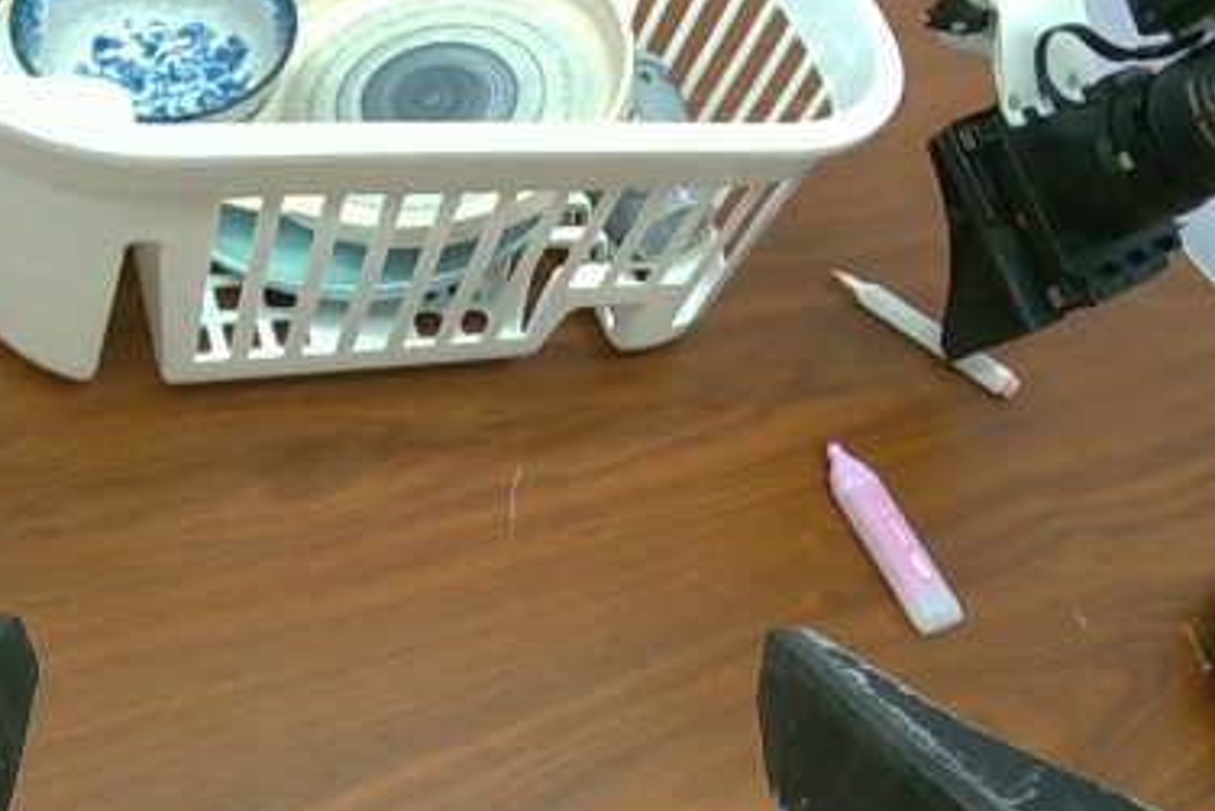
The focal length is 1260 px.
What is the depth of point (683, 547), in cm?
54.8
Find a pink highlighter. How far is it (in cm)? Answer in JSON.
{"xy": [867, 502], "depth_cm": 57.4}
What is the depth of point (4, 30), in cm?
53.7
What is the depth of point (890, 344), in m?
0.667
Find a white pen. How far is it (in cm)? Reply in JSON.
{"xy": [874, 298], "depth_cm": 67.8}
